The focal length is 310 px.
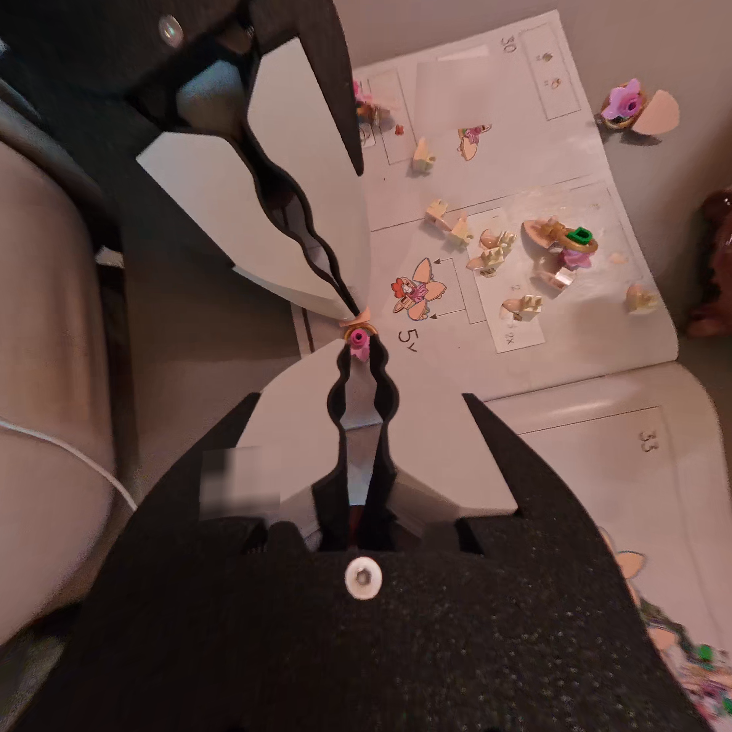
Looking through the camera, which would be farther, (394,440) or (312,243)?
(312,243)

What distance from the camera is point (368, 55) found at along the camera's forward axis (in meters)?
0.177

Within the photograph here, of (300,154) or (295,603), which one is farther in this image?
(300,154)

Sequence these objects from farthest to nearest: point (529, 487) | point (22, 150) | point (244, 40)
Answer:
point (22, 150), point (244, 40), point (529, 487)

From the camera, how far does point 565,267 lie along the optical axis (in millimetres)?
151

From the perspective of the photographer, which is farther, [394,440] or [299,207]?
[299,207]

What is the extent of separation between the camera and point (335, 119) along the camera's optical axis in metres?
0.104

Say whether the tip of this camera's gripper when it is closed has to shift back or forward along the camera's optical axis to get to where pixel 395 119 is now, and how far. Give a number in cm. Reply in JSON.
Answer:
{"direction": "forward", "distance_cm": 2.9}

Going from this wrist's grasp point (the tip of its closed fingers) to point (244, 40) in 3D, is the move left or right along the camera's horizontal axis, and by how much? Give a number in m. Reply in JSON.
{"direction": "left", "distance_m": 0.034}

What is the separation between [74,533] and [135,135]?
6.37 inches

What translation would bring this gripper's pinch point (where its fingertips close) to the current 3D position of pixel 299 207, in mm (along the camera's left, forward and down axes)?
(36, 29, -78)

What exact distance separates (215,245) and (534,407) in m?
0.154

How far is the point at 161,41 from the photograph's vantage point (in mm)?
84

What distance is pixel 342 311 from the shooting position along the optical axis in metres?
0.140

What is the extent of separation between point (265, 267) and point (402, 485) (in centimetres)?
9.5

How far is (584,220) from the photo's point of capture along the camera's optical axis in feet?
0.512

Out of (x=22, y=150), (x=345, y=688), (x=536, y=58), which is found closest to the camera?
(x=345, y=688)

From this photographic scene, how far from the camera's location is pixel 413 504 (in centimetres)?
6.8

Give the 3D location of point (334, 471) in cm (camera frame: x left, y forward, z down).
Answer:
(0.7, 7.1, 2.4)

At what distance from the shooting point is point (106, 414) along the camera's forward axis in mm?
160

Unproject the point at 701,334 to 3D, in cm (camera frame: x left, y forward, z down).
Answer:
(-15.0, 13.7, -1.4)

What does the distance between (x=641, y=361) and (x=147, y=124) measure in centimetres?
21.6

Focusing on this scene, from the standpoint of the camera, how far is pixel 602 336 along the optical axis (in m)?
0.149

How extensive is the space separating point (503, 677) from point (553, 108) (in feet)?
0.760

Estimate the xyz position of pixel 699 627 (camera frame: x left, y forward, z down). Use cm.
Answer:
(-14.5, 13.3, 11.4)

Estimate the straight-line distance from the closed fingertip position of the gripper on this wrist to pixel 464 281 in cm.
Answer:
6.4

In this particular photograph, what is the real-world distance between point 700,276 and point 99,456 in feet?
0.993
